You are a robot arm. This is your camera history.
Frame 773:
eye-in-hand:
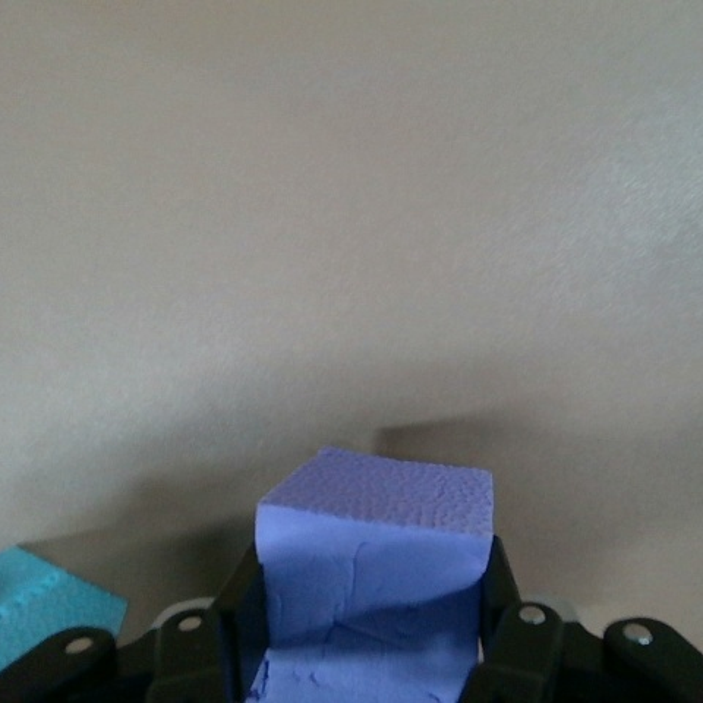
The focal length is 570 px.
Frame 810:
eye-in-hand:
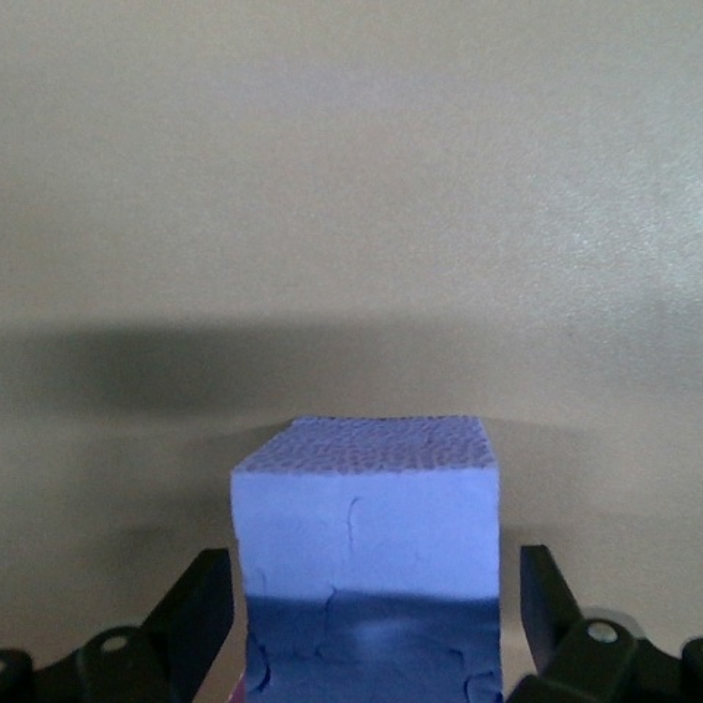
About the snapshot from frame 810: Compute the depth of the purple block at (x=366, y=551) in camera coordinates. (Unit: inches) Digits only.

4.8

